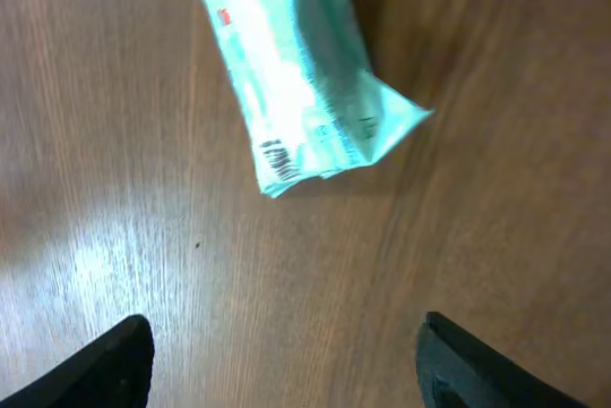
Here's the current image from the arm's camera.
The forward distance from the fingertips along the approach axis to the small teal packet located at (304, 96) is 7 cm.
